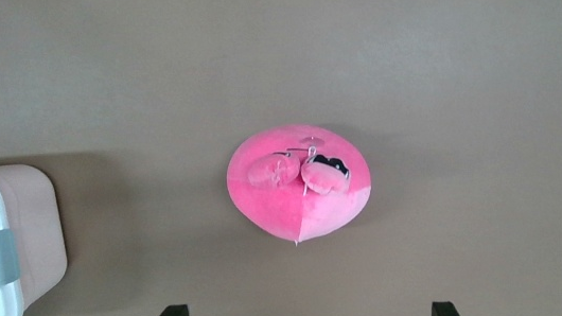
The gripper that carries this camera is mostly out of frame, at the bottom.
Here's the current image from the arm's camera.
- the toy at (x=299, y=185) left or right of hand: Left
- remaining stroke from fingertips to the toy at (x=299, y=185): 31 cm
